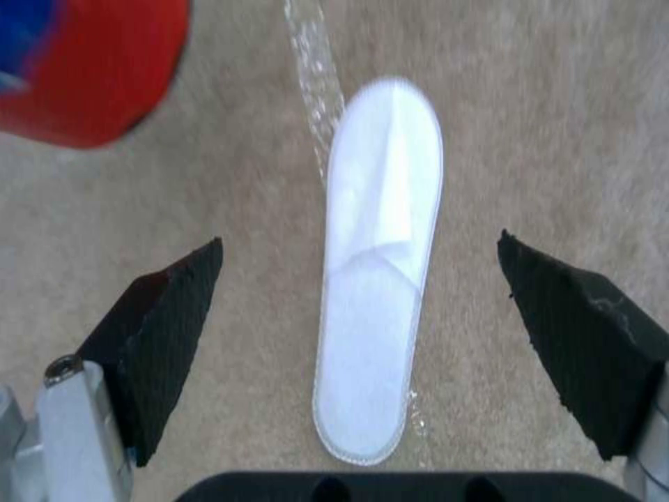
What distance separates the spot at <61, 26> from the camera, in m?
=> 0.135 metres
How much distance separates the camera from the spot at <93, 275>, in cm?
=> 37.5 centimetres
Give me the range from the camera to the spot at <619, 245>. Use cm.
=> 29.4 centimetres
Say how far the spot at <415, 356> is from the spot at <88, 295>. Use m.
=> 0.353 metres
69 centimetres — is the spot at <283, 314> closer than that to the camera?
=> yes
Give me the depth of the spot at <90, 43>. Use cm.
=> 15.1 centimetres
